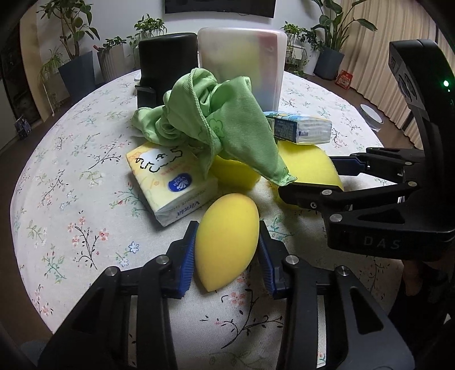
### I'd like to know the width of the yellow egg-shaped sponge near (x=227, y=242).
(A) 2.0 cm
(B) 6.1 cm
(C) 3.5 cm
(C) 3.5 cm

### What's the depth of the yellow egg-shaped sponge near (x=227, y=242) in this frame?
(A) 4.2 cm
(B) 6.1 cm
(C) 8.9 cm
(C) 8.9 cm

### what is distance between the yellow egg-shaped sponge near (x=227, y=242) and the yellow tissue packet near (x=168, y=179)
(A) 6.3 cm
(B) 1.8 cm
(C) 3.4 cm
(A) 6.3 cm

